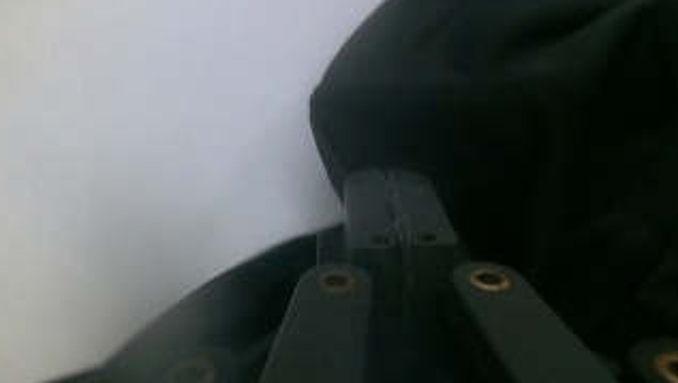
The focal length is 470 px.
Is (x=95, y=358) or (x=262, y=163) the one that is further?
(x=262, y=163)

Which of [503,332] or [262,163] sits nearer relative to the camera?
[503,332]

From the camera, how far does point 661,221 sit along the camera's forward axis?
141 mm

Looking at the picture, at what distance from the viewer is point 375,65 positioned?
169mm

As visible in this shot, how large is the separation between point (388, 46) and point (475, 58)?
3.3cm

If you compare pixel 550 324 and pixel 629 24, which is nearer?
pixel 550 324

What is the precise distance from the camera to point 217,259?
0.143 meters

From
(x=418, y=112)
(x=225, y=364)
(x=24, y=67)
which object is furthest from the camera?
(x=24, y=67)

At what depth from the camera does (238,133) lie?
0.165 meters

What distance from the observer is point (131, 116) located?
0.171 metres

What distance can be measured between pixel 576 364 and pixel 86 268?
0.138 m

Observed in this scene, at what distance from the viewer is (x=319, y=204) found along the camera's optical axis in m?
0.149

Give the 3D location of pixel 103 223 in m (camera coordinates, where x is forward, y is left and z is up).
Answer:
(0.151, 0.076, -0.010)

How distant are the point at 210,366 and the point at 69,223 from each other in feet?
0.379

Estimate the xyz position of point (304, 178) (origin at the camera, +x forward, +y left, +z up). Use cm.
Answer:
(15.4, 1.1, 0.4)

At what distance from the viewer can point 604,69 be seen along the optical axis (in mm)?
162

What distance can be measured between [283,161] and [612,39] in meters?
0.126

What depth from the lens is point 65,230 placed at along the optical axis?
0.151 m

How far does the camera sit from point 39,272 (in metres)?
0.144

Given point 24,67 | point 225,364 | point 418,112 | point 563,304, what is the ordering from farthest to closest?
1. point 24,67
2. point 418,112
3. point 563,304
4. point 225,364

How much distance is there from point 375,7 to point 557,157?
96mm

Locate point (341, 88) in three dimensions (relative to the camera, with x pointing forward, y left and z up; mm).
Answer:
(163, -1, 36)

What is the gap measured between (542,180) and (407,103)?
1.97 inches
